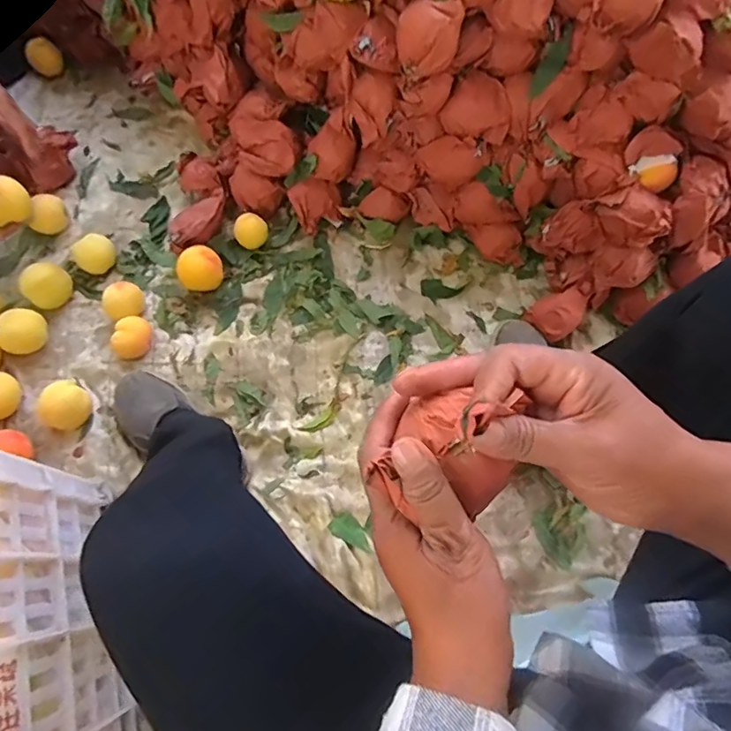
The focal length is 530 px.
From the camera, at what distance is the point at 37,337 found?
836 mm

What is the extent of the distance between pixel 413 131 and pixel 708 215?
1.480 feet

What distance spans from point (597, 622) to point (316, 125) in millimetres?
845

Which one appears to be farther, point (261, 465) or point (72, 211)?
point (72, 211)

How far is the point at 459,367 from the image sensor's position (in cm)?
27.7

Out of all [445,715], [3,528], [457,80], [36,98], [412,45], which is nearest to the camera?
[445,715]

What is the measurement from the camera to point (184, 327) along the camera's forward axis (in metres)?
0.853

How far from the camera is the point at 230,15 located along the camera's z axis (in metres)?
0.835

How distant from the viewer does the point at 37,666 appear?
51.2cm

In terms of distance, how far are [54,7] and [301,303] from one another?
0.732 metres

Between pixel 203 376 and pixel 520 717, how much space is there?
0.647 m

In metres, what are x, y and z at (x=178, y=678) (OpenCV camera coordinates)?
(-0.119, 0.200, 0.336)

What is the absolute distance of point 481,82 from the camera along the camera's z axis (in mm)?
782

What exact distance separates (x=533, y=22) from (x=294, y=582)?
73.1 cm

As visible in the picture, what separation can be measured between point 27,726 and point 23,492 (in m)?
0.218

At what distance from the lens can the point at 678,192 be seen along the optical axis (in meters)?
0.764

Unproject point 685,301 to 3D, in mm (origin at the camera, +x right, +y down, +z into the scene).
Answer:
(259, -52, 425)

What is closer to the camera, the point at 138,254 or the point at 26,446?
the point at 26,446

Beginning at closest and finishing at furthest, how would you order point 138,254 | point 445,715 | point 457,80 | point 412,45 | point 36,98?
point 445,715 → point 412,45 → point 457,80 → point 138,254 → point 36,98

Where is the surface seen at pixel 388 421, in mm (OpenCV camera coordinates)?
(13, 31, 290)

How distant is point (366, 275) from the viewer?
894 mm

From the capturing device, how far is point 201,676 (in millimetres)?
344

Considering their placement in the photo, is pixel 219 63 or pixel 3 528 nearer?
pixel 3 528
